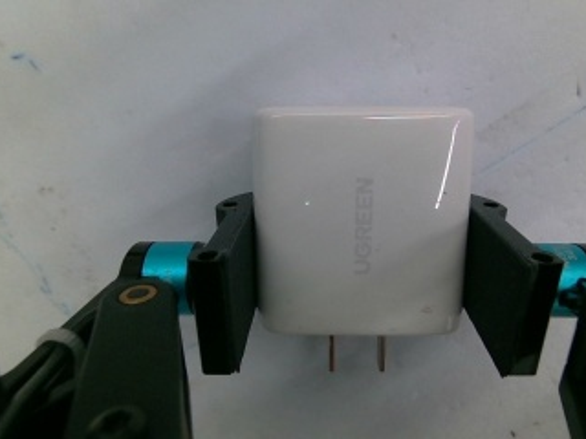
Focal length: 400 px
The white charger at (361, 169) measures 3.9 centimetres across.
